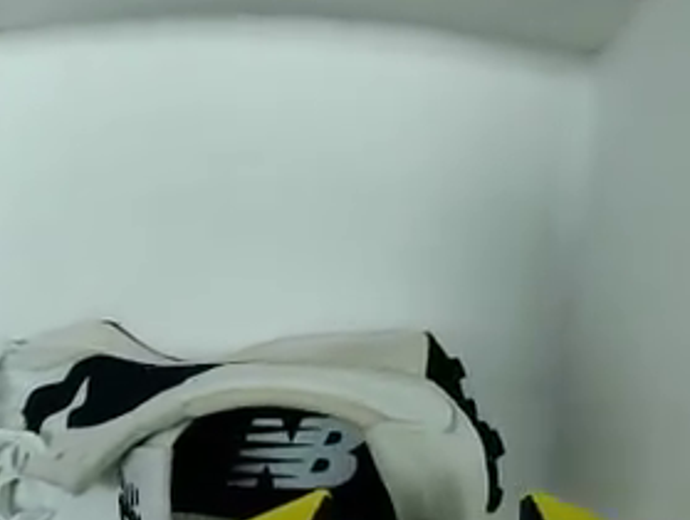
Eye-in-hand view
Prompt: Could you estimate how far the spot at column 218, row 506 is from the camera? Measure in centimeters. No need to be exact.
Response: 19cm.

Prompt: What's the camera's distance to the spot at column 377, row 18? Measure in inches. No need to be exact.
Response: 9in.

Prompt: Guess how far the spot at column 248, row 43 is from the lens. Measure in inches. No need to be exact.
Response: 10in.

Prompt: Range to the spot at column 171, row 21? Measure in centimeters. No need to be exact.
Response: 25cm.

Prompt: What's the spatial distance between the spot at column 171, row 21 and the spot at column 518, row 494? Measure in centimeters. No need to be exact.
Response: 30cm.

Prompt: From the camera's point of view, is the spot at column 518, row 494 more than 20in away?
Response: Nope.

